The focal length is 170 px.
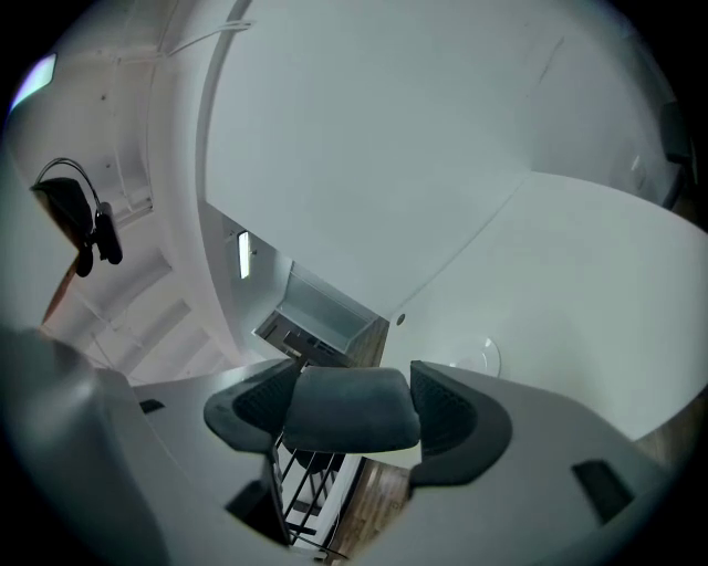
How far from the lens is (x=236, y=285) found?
4066 millimetres

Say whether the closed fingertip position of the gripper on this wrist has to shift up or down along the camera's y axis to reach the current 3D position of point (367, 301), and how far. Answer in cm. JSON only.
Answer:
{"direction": "down", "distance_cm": 5.9}

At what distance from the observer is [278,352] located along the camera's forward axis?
445.0 cm

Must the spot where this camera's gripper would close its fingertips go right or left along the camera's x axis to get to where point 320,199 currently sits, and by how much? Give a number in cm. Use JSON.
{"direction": "left", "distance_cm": 12.8}

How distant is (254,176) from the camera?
0.683 meters

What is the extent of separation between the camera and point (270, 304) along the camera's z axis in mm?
5083

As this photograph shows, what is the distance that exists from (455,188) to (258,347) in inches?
214.21

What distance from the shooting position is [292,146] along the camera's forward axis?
55.0 centimetres

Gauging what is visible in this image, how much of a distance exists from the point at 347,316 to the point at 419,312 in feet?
14.318

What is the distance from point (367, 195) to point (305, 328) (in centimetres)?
536.5

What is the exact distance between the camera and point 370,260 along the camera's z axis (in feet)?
2.454

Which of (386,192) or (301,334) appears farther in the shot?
(301,334)

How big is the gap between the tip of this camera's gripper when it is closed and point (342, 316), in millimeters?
4978

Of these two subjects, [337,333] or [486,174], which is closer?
[486,174]

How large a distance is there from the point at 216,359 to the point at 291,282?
409.7 cm

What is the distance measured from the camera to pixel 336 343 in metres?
5.493

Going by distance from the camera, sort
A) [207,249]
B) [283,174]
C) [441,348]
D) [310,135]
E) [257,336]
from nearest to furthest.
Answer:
[441,348]
[310,135]
[283,174]
[207,249]
[257,336]

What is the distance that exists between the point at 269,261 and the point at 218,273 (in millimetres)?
2857

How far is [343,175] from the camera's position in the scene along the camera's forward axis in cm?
56.6

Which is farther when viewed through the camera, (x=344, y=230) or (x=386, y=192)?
(x=344, y=230)

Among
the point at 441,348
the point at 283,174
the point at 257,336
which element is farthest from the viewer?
the point at 257,336

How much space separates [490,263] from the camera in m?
0.384

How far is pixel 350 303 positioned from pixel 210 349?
5.138 meters

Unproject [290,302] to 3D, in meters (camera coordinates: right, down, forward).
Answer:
(-2.118, 0.742, 5.484)

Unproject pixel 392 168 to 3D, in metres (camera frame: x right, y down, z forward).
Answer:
(0.135, -0.383, 0.500)

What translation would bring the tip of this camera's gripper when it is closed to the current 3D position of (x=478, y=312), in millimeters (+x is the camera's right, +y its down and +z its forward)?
(310, 23, 237)

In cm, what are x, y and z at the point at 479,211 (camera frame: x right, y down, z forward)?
(43.6, -23.7, 46.9)
